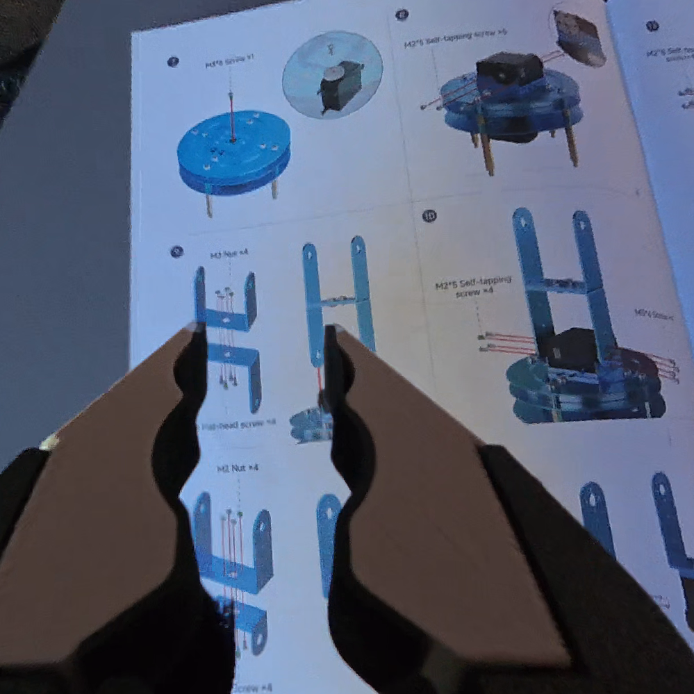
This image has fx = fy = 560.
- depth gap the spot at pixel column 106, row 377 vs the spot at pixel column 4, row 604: 13.6cm
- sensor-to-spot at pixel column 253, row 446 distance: 19.2cm
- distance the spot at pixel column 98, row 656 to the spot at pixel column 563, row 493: 15.9cm
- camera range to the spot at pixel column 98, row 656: 5.8cm
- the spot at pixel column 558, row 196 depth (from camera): 21.7cm
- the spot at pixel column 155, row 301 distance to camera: 20.7cm
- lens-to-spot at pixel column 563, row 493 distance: 18.5cm
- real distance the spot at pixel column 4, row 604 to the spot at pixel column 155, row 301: 15.7cm
